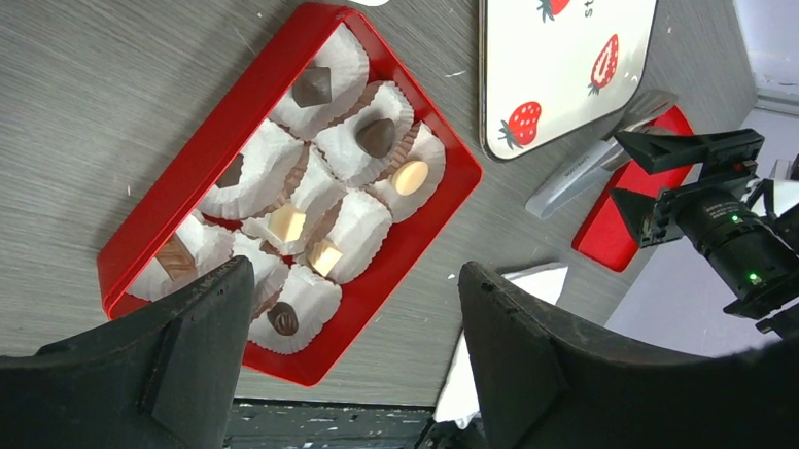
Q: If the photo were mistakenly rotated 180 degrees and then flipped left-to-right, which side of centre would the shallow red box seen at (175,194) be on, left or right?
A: left
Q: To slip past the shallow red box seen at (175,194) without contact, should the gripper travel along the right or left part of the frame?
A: right
